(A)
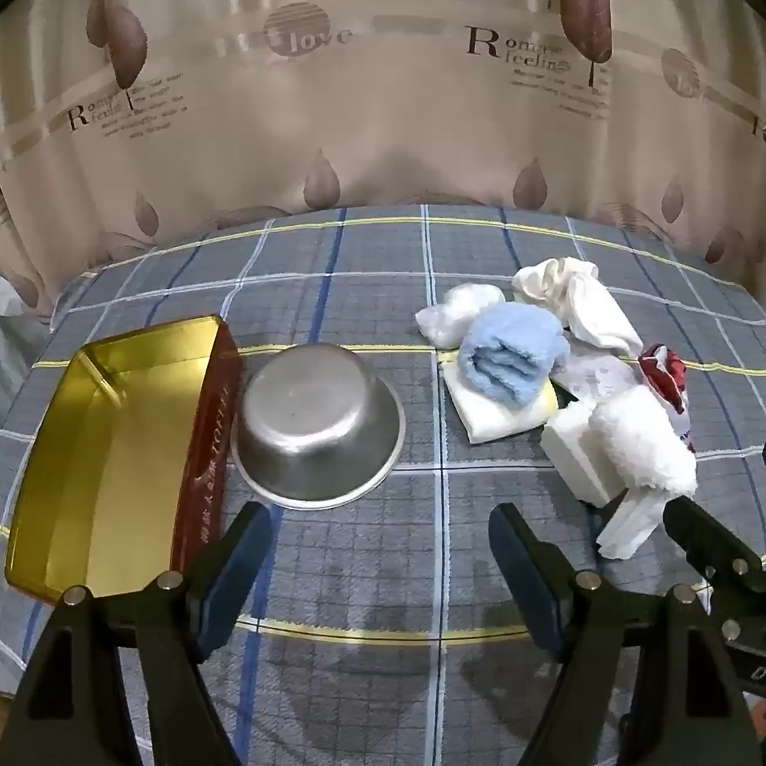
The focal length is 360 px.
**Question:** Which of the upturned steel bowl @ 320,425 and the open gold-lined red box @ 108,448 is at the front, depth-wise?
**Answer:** The upturned steel bowl

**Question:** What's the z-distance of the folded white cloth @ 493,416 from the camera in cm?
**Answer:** 23 cm

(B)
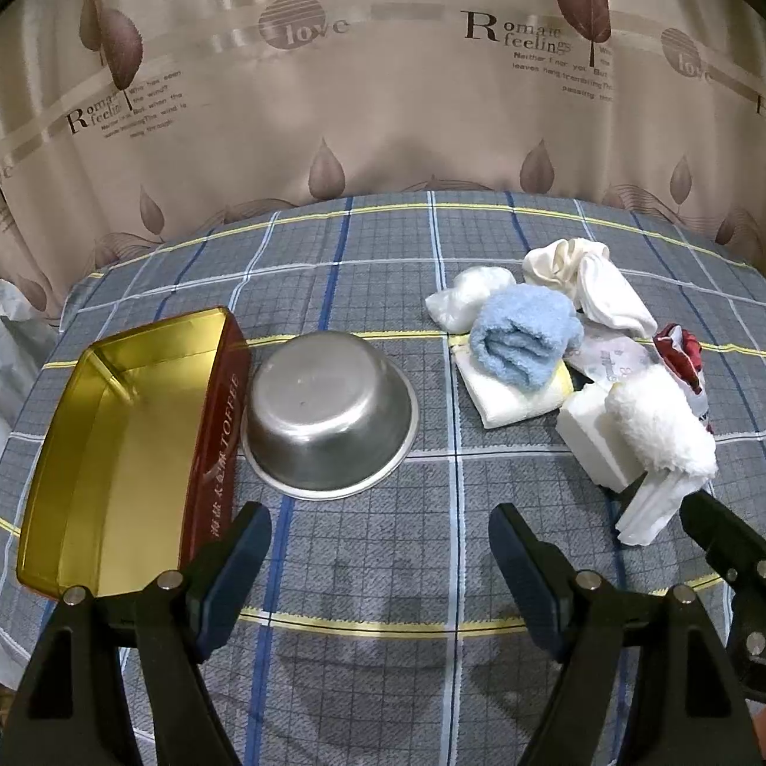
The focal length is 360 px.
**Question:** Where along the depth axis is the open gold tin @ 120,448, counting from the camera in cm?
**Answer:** 25 cm

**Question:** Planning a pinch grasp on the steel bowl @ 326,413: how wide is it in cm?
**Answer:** 11 cm

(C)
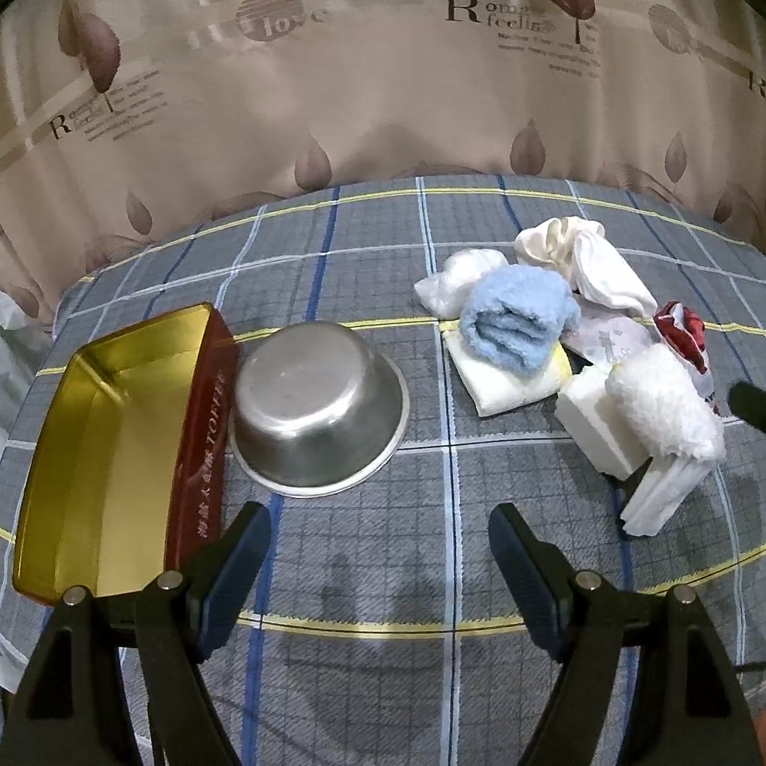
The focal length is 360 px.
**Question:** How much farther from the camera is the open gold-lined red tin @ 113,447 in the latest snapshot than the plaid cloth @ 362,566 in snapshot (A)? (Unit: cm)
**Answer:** 5 cm

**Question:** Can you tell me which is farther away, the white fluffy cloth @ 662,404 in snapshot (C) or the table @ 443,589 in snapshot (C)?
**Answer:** The table

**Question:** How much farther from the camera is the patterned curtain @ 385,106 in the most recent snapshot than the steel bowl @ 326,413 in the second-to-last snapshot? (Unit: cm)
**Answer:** 11 cm

